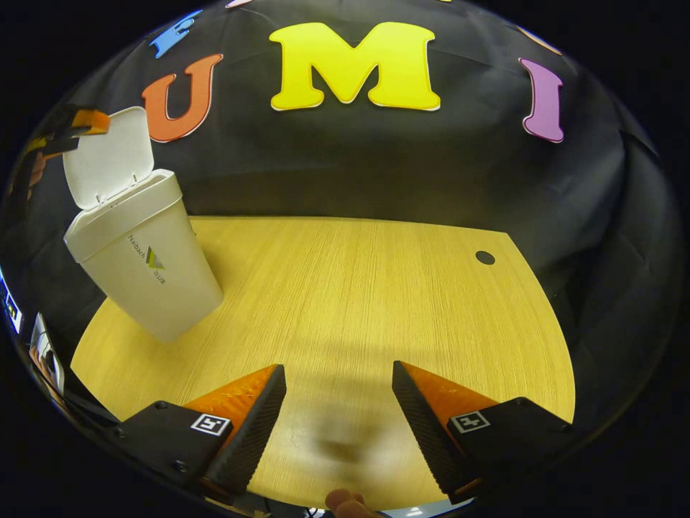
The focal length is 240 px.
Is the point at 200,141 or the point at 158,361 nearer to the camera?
the point at 158,361

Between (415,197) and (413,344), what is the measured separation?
1.241ft

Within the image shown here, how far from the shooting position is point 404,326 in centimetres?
35.8

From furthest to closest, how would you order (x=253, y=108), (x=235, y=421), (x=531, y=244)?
1. (x=531, y=244)
2. (x=253, y=108)
3. (x=235, y=421)

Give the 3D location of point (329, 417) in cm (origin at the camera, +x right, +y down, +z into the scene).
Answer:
(-1.9, 24.1, 23.9)

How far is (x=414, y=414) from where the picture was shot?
9.2 cm

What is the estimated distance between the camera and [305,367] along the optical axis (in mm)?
303

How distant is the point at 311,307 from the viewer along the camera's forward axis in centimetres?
39.5

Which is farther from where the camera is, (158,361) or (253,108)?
(253,108)

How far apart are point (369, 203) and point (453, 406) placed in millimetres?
526

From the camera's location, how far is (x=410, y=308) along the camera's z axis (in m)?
0.389

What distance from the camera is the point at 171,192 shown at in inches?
9.16

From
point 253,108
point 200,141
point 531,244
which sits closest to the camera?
point 253,108

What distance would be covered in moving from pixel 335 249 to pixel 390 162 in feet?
0.837

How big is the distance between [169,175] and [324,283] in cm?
34.8

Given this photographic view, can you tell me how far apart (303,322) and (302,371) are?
0.322ft

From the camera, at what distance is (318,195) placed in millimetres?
544

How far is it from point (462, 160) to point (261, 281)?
529 mm

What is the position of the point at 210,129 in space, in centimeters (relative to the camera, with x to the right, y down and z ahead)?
(-32.7, -36.7, 40.5)

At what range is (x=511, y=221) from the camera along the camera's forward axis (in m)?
0.512

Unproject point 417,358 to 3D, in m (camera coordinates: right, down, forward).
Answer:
(0.113, 0.172, 0.310)

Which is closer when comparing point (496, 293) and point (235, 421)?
point (235, 421)

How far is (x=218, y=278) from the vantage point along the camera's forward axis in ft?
1.481
